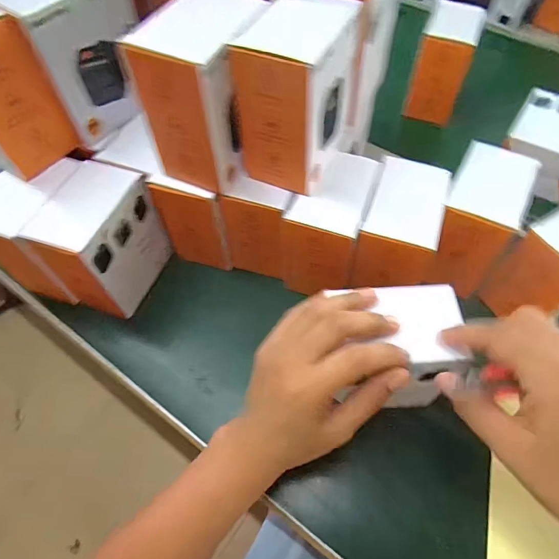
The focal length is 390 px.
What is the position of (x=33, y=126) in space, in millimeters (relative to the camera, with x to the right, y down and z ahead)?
(-209, -129, 349)

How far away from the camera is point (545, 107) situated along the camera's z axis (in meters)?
0.489

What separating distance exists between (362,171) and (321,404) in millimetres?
221

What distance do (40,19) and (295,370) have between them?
0.315 m

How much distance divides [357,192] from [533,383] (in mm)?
210

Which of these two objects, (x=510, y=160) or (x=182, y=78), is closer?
(x=182, y=78)

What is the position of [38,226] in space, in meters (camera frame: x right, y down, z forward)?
(-0.210, -0.045, 0.351)

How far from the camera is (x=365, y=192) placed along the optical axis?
34.8 centimetres

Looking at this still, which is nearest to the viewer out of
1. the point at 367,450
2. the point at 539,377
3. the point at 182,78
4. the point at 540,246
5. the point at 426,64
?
the point at 539,377

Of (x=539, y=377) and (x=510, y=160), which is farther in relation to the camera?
(x=510, y=160)

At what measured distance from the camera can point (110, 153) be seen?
0.402 m

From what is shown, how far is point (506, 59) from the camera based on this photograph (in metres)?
0.678

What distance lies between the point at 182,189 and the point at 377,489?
12.55 inches

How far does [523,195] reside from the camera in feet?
1.117

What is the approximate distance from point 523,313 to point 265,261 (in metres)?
0.246

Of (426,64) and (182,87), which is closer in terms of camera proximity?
(182,87)

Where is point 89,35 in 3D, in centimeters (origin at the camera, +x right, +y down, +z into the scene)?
(-15.6, -20.0, 33.8)

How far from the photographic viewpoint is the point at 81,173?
0.382 m

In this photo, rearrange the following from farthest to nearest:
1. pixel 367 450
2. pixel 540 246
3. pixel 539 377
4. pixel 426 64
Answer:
pixel 426 64, pixel 367 450, pixel 540 246, pixel 539 377

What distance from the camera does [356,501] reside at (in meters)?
0.329

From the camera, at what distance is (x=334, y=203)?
1.126 ft

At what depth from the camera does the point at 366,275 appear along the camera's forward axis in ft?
1.239

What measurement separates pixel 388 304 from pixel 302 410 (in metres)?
0.104
